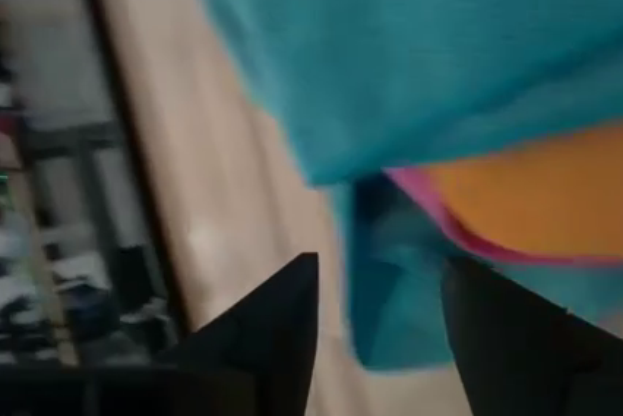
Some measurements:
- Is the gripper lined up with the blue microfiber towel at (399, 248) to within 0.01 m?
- no
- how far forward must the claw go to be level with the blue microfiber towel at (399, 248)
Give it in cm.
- 5 cm
